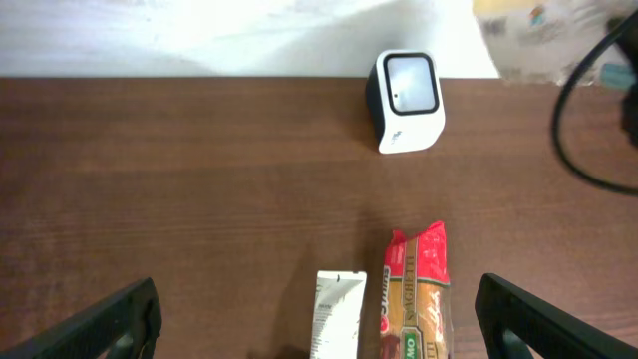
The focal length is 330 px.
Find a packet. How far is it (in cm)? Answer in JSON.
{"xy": [415, 300], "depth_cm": 34.7}
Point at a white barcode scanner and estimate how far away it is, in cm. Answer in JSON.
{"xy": [404, 100], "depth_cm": 44.1}
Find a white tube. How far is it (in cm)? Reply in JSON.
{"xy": [340, 284], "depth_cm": 34.5}
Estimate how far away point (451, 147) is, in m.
0.511
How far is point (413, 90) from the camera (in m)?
0.447
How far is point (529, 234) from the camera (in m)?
0.469
